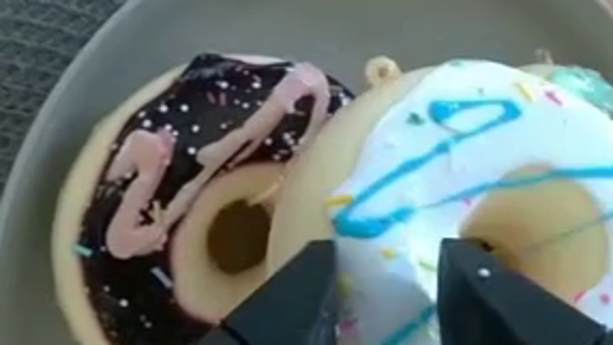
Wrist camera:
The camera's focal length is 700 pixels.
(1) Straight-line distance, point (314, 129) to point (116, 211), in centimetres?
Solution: 4.4 cm
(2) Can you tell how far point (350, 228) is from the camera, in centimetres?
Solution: 11.0 cm
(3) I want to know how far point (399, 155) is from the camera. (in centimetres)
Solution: 11.6 cm
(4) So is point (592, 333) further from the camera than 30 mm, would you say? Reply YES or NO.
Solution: YES
